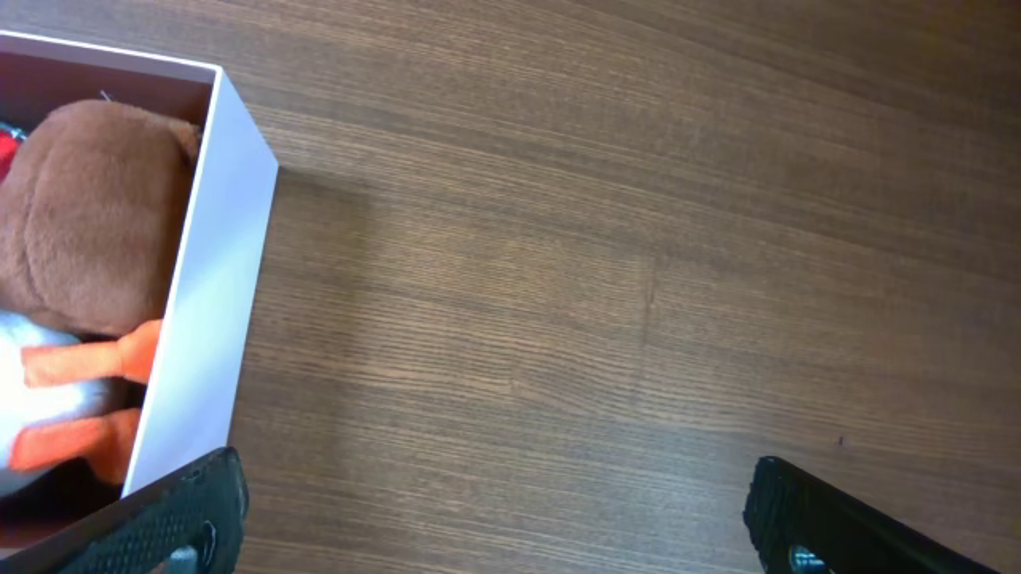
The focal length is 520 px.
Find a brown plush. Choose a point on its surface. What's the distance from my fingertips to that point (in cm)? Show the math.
Where the fingertips would meet: pixel (504, 475), depth ≈ 9.5 cm
Brown plush: pixel (98, 184), depth ≈ 20.1 cm
Ahead = object depth - fingertip depth = 20.1 - 9.5 = 10.6 cm
Right of the fingertips ≈ -16.0 cm
Down from the fingertips ≈ -7.5 cm
Straight-line distance = √(ahead² + right² + down²) = √(10.6² + (-16.0)² + (-7.5)²) = 20.6 cm
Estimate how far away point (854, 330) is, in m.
0.339
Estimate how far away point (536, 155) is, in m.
0.331
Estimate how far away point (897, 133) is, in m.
0.385
